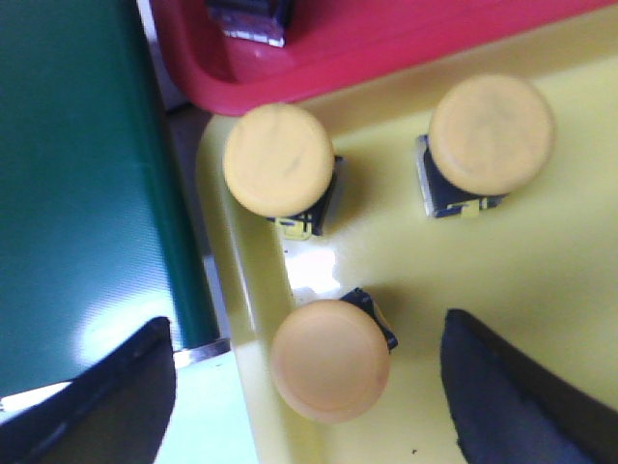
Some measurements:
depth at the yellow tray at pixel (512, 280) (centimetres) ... 21.4
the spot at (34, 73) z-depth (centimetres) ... 18.0
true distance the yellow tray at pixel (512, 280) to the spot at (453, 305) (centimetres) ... 2.8
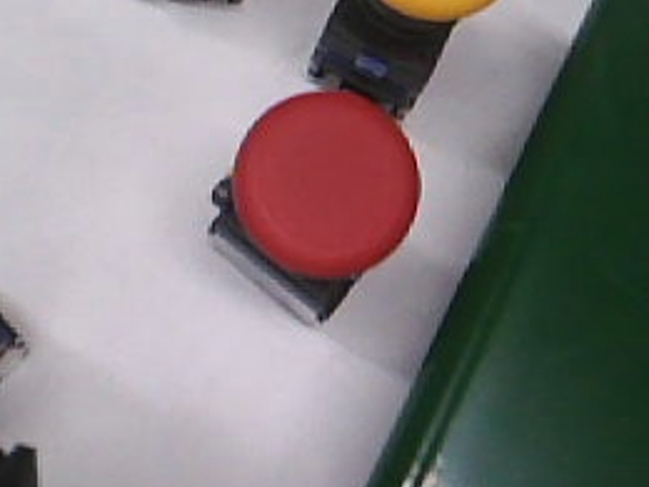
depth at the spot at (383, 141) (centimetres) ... 24.9
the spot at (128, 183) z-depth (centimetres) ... 31.7
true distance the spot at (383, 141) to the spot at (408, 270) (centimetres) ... 7.7
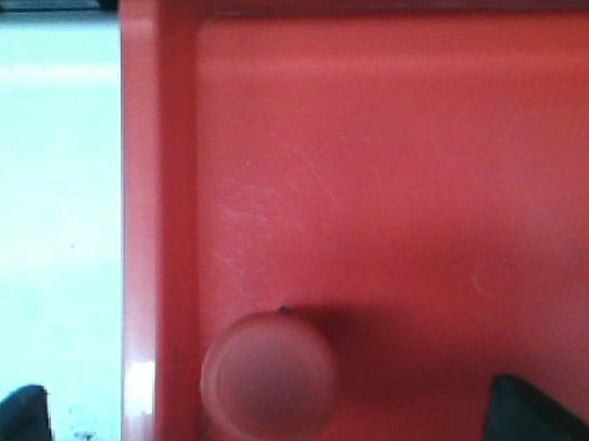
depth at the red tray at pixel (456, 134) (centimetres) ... 27.8
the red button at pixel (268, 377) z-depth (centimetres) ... 18.6
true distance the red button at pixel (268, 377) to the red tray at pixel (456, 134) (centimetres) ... 13.8
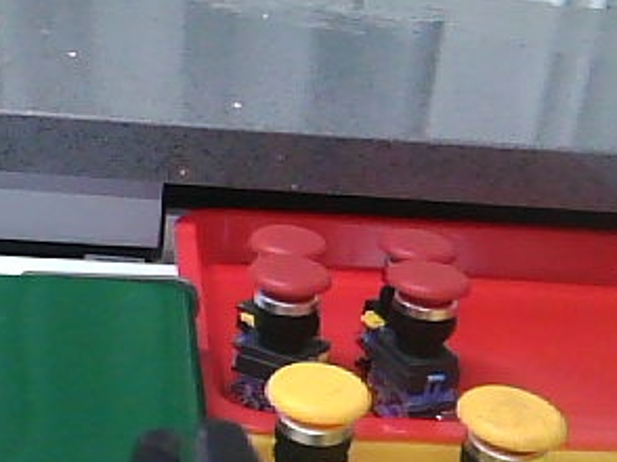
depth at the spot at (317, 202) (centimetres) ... 65.7
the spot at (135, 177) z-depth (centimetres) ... 61.6
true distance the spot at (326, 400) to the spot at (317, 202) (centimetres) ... 29.1
